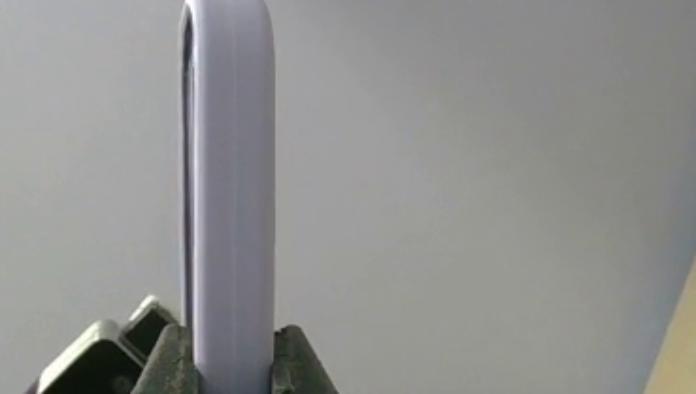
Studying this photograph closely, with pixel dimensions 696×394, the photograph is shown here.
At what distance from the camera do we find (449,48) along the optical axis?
797 mm

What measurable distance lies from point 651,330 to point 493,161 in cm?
21.6

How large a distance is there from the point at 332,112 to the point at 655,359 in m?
0.380

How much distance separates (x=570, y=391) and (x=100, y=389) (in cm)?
58.2

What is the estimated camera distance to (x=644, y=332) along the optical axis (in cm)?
79.3

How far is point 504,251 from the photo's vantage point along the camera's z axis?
791 millimetres

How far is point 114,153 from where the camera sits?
0.779 metres

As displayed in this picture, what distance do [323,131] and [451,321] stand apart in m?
0.218

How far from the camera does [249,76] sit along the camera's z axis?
11.2cm

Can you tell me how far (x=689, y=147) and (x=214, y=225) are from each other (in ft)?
2.510

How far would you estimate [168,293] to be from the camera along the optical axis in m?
0.774

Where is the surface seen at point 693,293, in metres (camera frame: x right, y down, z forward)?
(0.295, 0.085, 0.743)

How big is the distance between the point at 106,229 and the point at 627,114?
0.501 meters

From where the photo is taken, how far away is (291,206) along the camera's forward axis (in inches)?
30.90

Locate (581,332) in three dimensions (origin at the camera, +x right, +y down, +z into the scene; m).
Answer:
(0.216, 0.128, 0.791)

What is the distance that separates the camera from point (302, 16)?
0.792 meters

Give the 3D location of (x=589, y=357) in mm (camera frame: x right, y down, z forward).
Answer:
(224, 151, 791)

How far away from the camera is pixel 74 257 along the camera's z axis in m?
0.774
